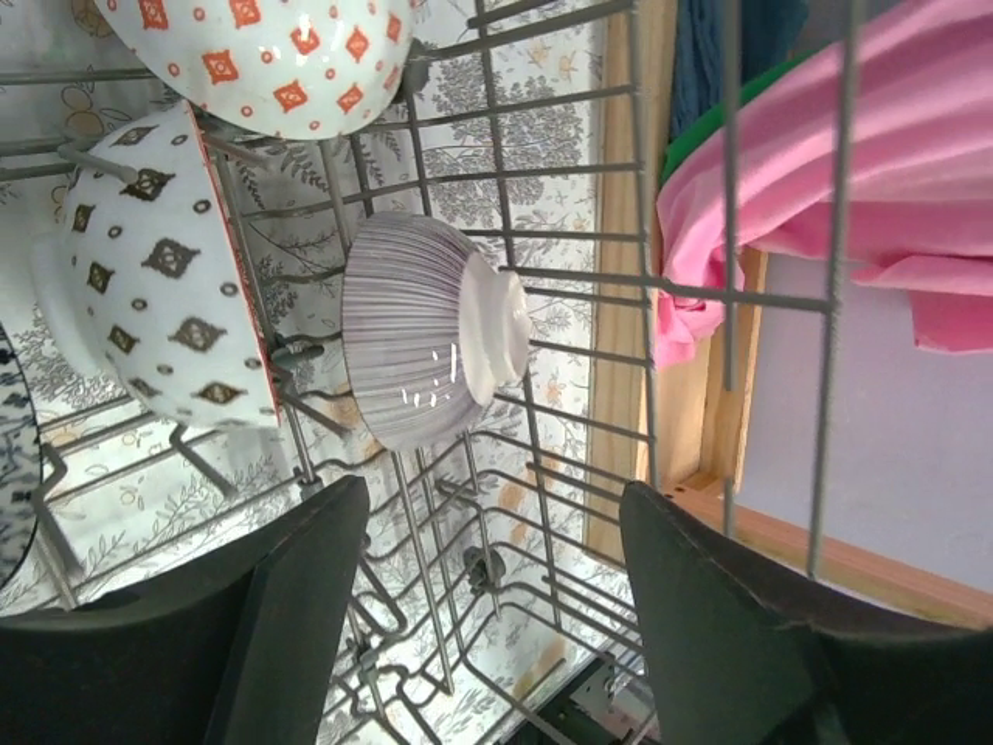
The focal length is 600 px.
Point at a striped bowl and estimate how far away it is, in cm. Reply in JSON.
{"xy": [436, 325], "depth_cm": 24.7}
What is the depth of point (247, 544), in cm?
9.2
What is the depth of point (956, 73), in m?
0.33
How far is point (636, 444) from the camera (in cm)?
53.0
